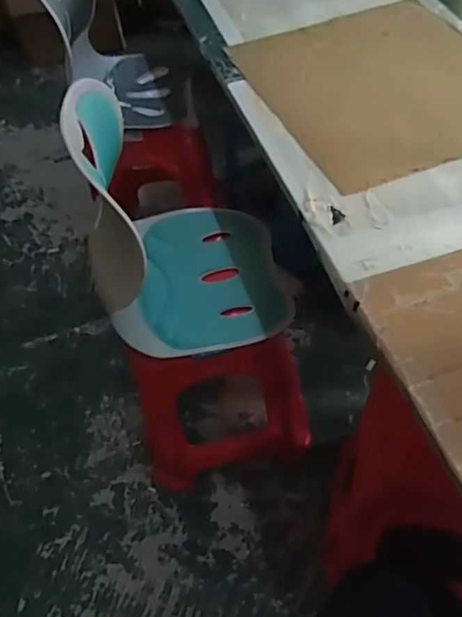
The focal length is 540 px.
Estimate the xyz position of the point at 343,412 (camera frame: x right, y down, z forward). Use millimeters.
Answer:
(289, 267, 1334)

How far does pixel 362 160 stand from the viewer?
2.458ft

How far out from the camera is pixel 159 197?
1932 millimetres

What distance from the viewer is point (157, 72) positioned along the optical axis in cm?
150.7

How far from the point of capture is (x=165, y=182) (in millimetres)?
1918

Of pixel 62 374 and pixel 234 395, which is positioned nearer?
pixel 234 395

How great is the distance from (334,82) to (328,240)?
34.7 centimetres

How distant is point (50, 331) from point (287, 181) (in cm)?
107.8

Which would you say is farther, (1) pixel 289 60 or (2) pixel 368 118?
(1) pixel 289 60

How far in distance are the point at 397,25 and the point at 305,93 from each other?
26.7cm

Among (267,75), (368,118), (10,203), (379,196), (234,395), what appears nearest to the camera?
(379,196)

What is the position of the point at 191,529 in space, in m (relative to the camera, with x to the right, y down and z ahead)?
(-0.087, 0.499, 1.179)

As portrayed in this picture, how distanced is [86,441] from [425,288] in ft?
3.375

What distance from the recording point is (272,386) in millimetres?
1086

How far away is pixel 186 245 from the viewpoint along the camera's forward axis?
3.554ft

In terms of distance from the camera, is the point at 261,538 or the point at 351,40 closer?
the point at 351,40

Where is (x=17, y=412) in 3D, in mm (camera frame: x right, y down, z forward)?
(-539, 274, 1432)

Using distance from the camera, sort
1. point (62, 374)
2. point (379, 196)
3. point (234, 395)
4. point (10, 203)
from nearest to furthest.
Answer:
point (379, 196) → point (234, 395) → point (62, 374) → point (10, 203)

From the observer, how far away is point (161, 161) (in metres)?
1.424

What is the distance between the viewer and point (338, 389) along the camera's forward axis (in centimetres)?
136.2

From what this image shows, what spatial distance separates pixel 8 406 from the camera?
4.743ft

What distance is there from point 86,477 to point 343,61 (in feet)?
3.404

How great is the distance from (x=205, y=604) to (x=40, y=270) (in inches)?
46.05
